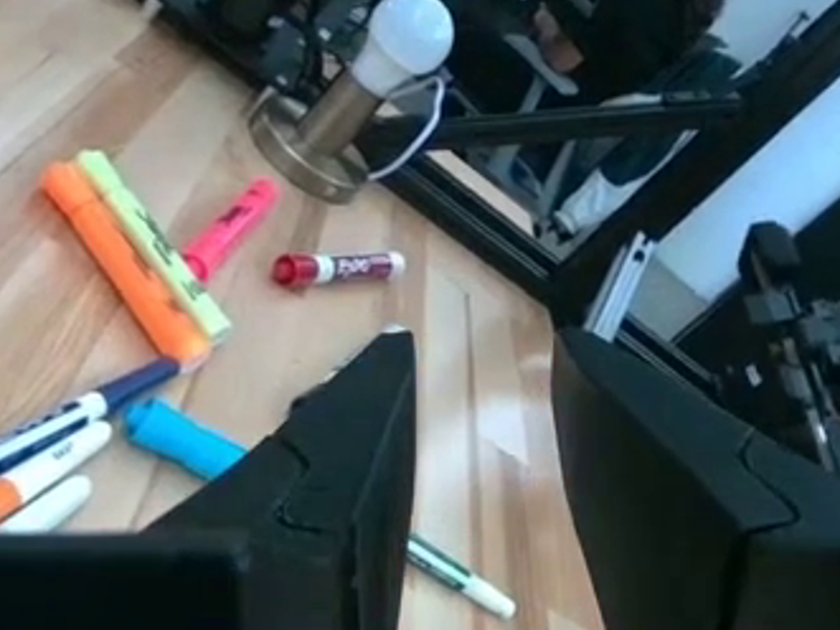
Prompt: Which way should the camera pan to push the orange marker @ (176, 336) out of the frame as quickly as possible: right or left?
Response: right

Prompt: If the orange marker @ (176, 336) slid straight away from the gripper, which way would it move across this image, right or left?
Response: left

